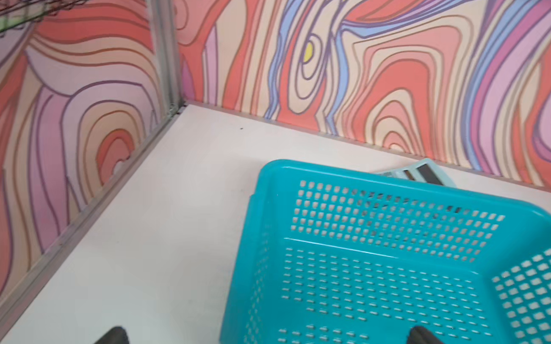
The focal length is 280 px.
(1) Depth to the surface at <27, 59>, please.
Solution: 312 mm
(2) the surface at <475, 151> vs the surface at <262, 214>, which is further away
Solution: The surface at <475, 151>
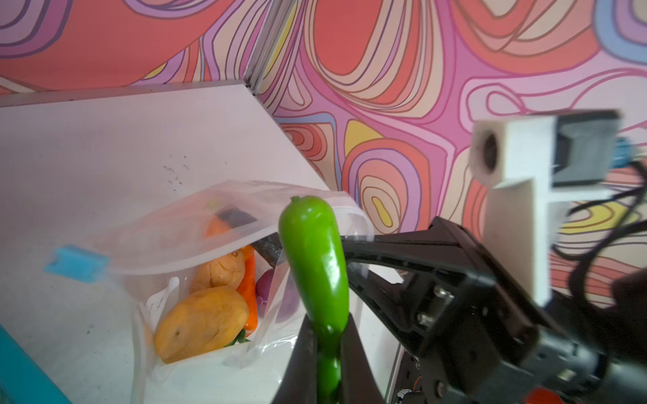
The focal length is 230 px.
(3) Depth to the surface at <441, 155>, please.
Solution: 495 mm
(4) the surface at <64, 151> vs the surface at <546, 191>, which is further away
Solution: The surface at <64, 151>
